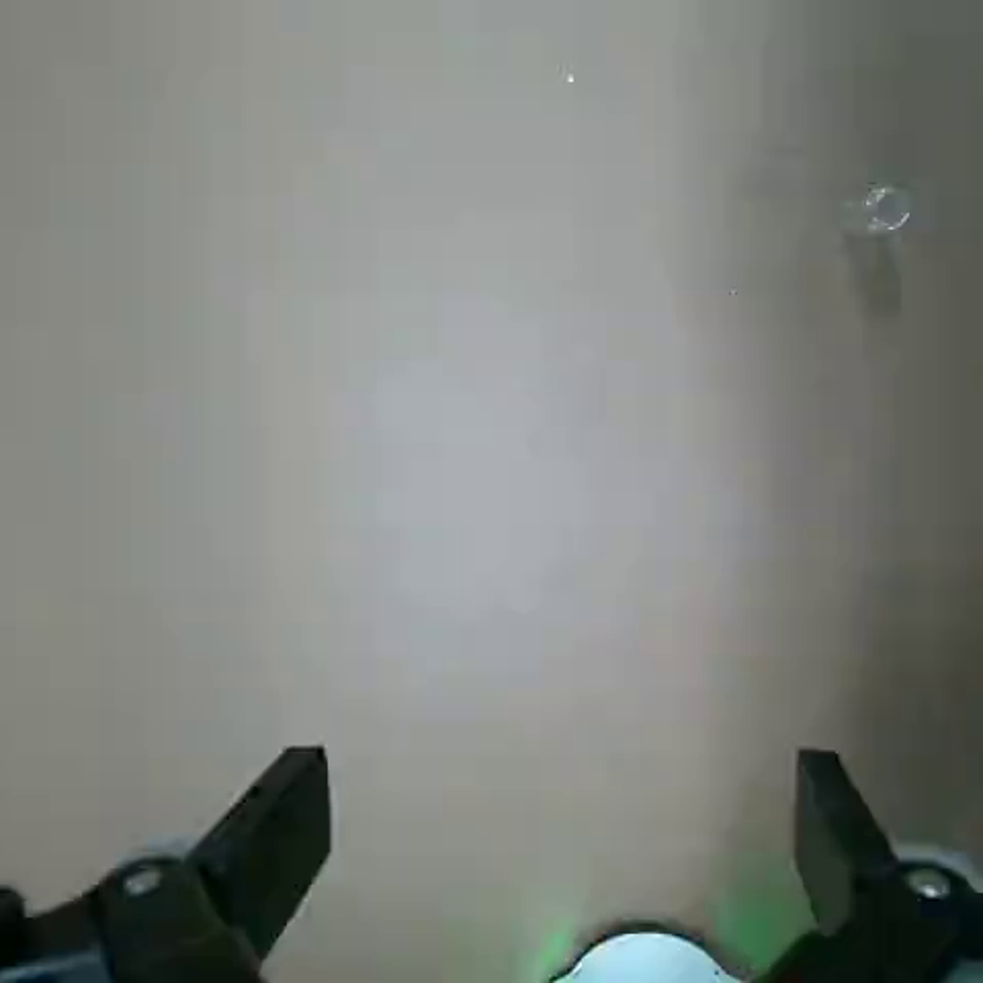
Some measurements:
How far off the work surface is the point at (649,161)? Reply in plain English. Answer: Relative to the work surface, the height of the point at (649,161) is 0.000 m.
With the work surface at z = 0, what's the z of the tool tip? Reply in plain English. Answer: The tool tip's height over the work surface is 0.440 m.
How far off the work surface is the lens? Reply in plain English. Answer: The lens's height over the work surface is 0.574 m.
